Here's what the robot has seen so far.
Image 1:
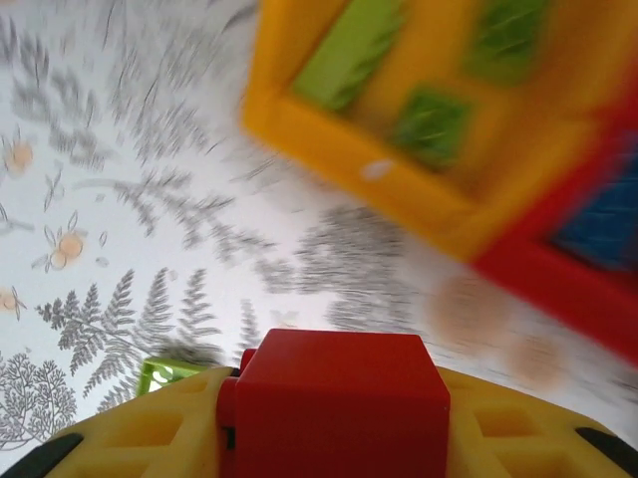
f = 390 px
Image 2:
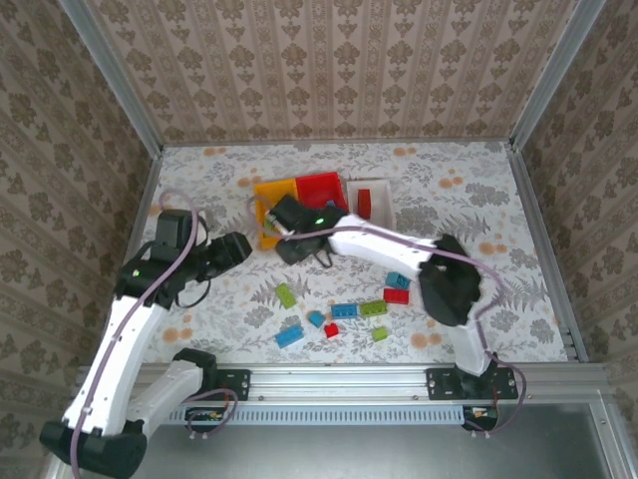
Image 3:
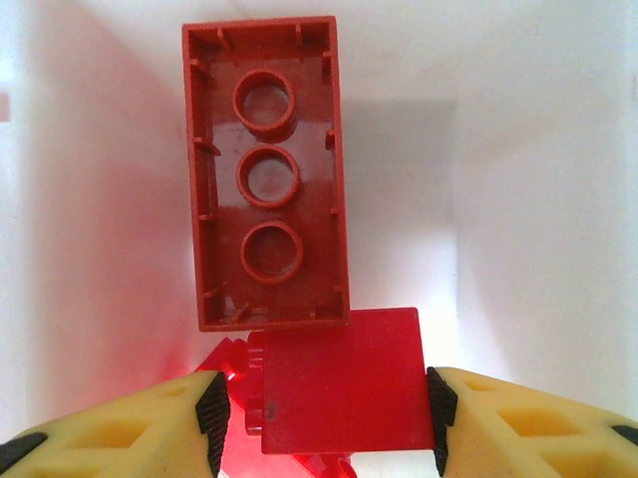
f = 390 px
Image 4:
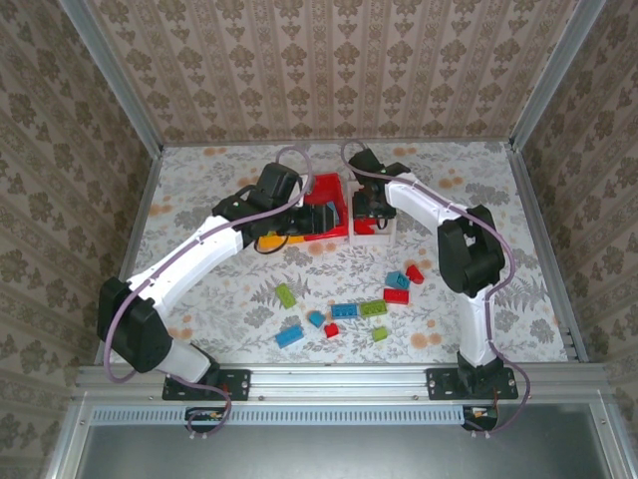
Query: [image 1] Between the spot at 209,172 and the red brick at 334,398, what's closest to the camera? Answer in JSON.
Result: {"value": "red brick at 334,398"}
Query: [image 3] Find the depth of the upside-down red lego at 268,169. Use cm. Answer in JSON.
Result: {"value_cm": 9.1}
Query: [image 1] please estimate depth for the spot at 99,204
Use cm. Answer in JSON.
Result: {"value_cm": 20.8}
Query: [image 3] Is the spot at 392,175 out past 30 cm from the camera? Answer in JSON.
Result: {"value": false}
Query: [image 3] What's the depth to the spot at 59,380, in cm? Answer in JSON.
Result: {"value_cm": 15.7}
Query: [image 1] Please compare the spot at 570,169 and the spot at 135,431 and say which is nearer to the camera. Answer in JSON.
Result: {"value": "spot at 135,431"}
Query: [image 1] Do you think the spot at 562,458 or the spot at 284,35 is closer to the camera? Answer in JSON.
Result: {"value": "spot at 562,458"}
